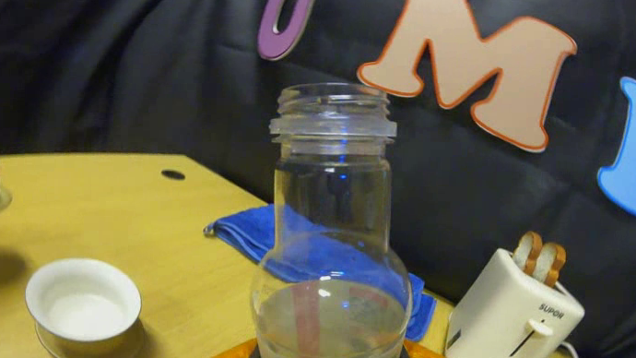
I need to know which is nearer the camera, the surface at (115,117) or the surface at (416,228).
Answer: the surface at (416,228)
Which is farther out, the surface at (199,83) or the surface at (498,244)?
Answer: the surface at (199,83)
Check whether the surface at (183,200) lies at a greater depth than the surface at (360,245). (Y/N)
Answer: Y
Depth reading at the surface at (342,159)?
Answer: approx. 8.8 centimetres
How far off is the surface at (199,83) from the surface at (498,244)?
Answer: approx. 90.4 centimetres
Kindly provide the distance between the surface at (416,228) and the surface at (360,245).
Answer: approx. 47.9 centimetres
